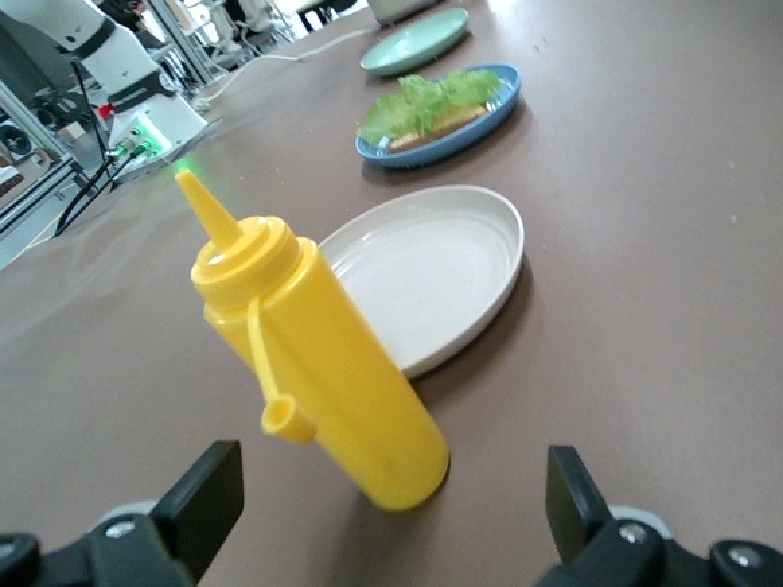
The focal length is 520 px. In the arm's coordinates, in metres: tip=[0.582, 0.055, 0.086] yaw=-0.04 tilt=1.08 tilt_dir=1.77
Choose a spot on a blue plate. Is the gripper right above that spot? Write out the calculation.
Blue plate: pixel (417, 156)
Spot straight below the gripper: (493, 564)
Offset right in the picture ≈ -0.034 m
Offset up in the picture ≈ 0.385 m
Picture right, in the arm's axes = (cos(yaw), sin(yaw)) = (cos(-0.04), sin(-0.04)) = (0.999, -0.040)
Picture up, in the arm's axes = (-sin(yaw), cos(yaw)) = (0.040, 0.999)
Move = offset right × picture right + offset up × picture up = -0.034 × (0.999, -0.040) + 0.385 × (0.040, 0.999) = (-0.019, 0.386) m
Target = tip + move = (0.582, 0.055) + (-0.019, 0.386) = (0.563, 0.441) m
Length of the move = √((-0.019)² + 0.386²) = 0.386 m
Lined up (within 0.02 m)? 0.386 ≥ 0.02, so no
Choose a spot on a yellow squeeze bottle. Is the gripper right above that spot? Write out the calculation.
Yellow squeeze bottle: pixel (337, 392)
Spot straight below the gripper: (493, 564)
Offset right in the picture ≈ -0.024 m
Offset up in the picture ≈ 0.028 m
Picture right, in the arm's axes = (cos(yaw), sin(yaw)) = (cos(-0.04), sin(-0.04)) = (0.999, -0.040)
Picture up, in the arm's axes = (-sin(yaw), cos(yaw)) = (0.040, 0.999)
Move = offset right × picture right + offset up × picture up = -0.024 × (0.999, -0.040) + 0.028 × (0.040, 0.999) = (-0.023, 0.029) m
Target = tip + move = (0.582, 0.055) + (-0.023, 0.029) = (0.559, 0.084) m
Length of the move = √((-0.023)² + 0.029²) = 0.037 m
Lined up (within 0.02 m)? 0.037 ≥ 0.02, so no
